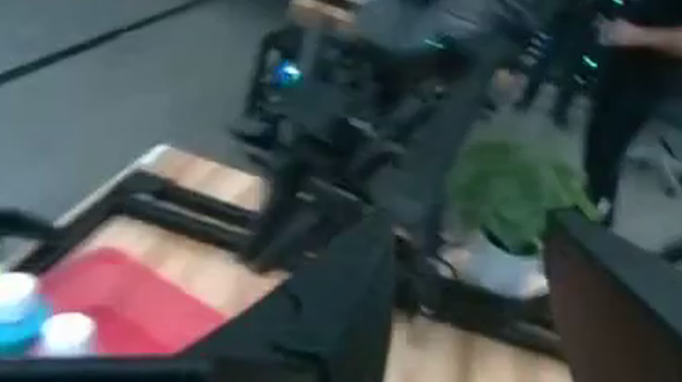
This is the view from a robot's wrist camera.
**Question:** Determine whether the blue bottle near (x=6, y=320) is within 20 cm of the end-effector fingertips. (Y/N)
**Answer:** N.

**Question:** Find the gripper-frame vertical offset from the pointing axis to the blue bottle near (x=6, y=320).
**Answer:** Down by 20.9 cm.

